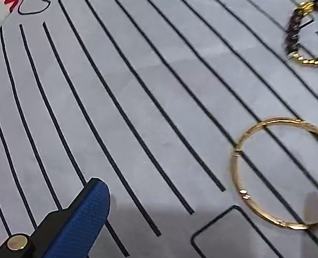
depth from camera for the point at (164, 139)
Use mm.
Approximately 156 millimetres.
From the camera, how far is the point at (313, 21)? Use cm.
Approximately 17 centimetres.
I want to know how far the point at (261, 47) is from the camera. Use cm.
Approximately 17 centimetres.
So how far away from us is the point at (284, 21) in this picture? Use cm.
Approximately 18 centimetres.
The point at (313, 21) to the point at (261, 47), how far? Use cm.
Approximately 5 centimetres.
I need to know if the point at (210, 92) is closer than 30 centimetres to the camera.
Yes.
